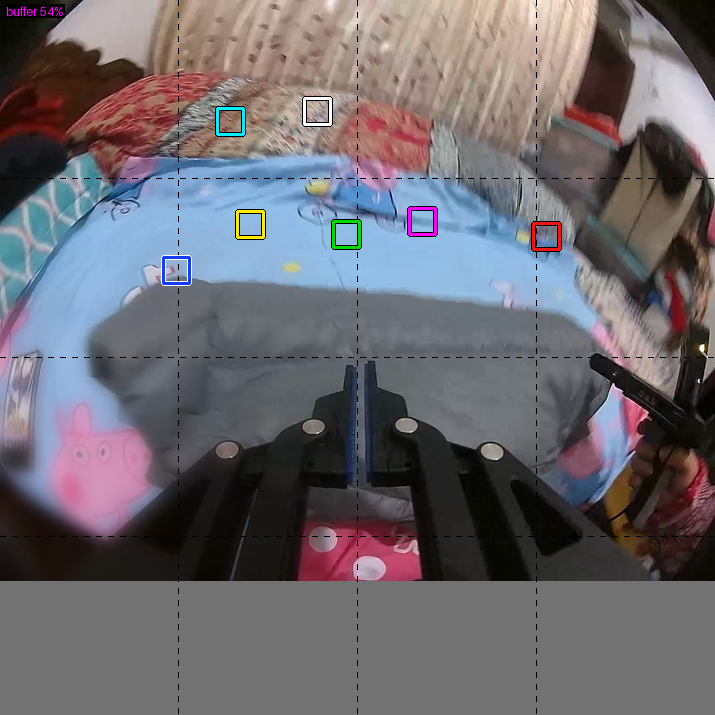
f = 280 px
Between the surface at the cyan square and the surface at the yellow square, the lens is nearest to the surface at the yellow square.
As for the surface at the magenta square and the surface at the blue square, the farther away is the surface at the magenta square.
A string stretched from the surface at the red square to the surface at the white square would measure 77.5 cm.
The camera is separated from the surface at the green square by 48.9 cm.
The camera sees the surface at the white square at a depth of 59.0 cm.
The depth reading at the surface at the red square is 71.3 cm.
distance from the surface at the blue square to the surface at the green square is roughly 29.7 cm
